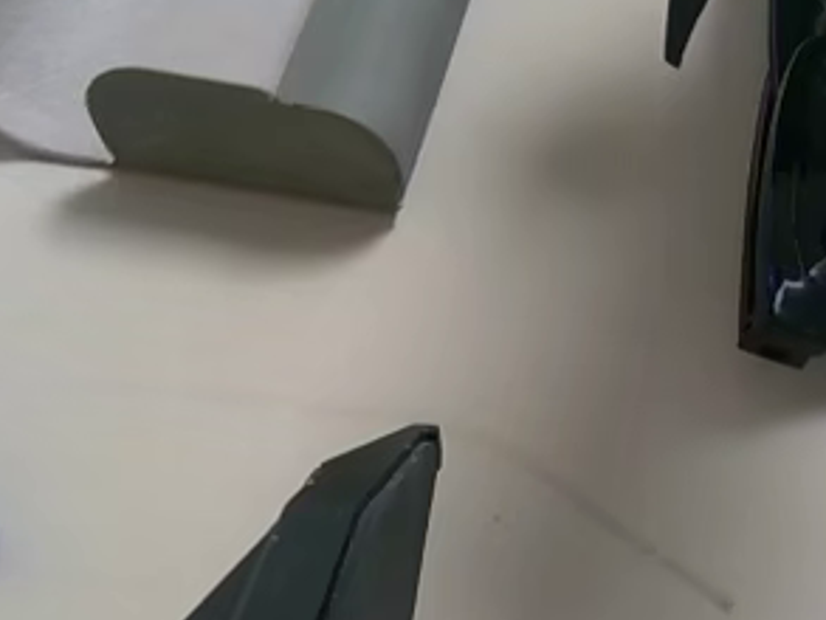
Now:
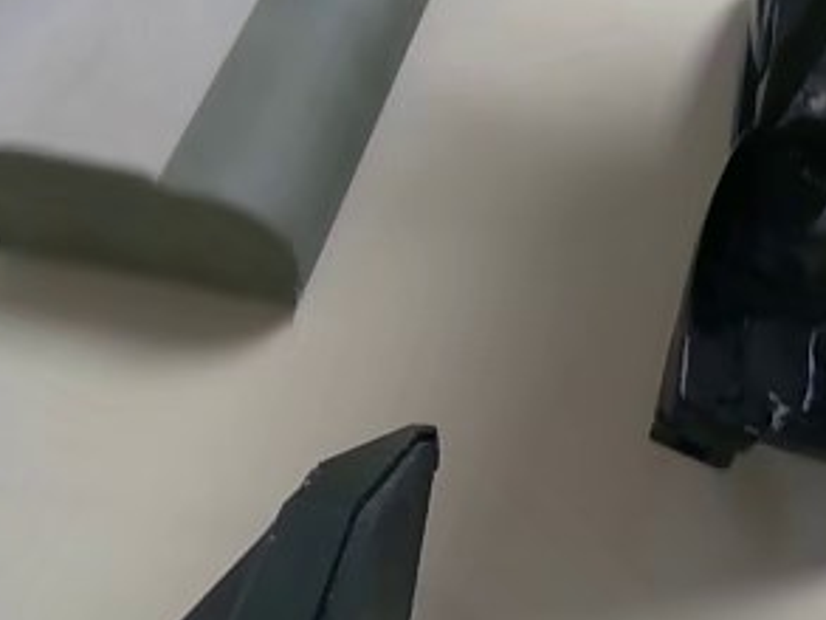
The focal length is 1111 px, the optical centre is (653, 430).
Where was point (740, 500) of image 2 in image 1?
[814, 389]
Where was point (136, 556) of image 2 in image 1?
[273, 443]
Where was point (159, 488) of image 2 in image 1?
[287, 382]
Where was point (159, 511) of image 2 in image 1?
[289, 402]
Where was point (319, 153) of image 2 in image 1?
[414, 68]
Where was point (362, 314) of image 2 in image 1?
[458, 219]
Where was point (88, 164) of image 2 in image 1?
[209, 81]
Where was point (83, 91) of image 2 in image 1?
[177, 17]
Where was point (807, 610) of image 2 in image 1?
out of view
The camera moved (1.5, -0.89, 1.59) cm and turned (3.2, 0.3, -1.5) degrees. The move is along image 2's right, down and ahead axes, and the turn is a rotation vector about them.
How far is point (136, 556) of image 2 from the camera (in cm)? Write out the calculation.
Match in image 1: (273, 443)
Lens distortion: small
Corrected for the turn = (273, 443) rotated by (-3.2, -0.3, 1.5) degrees = (265, 495)
Disparity in x = 265 - 136 = 129 px
Pixels from centre = 265 - 653 = -388 px
Depth = (focal length * move right - pixels from centre * move ahead) / disparity = (1111 * 1.5 - (-388) * 1.59) / 129 = (1666.5 - (-616.92)) / 129 = 2283.42 / 129 = 17.7 cm
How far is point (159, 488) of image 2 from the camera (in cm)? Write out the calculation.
Match in image 1: (287, 382)
Lens distortion: small
Corrected for the turn = (287, 382) rotated by (-3.2, -0.3, 1.5) degrees = (282, 434)
Disparity in x = 282 - 159 = 123 px
Pixels from centre = 282 - 653 = -371 px
Depth = (focal length * move right - pixels from centre * move ahead) / disparity = (1111 * 1.5 - (-371) * 1.59) / 123 = (1666.5 - (-589.89)) / 123 = 2256.39 / 123 = 18.3 cm
